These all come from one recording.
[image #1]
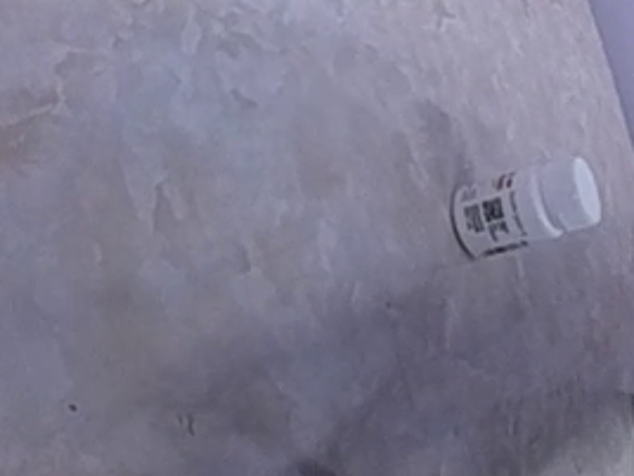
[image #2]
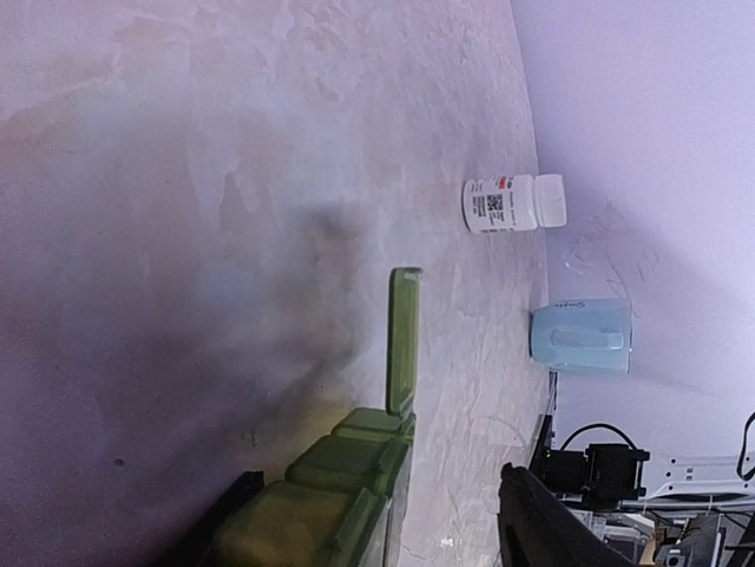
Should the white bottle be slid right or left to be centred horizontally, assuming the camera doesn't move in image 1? Left.
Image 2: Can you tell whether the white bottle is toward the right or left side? Right.
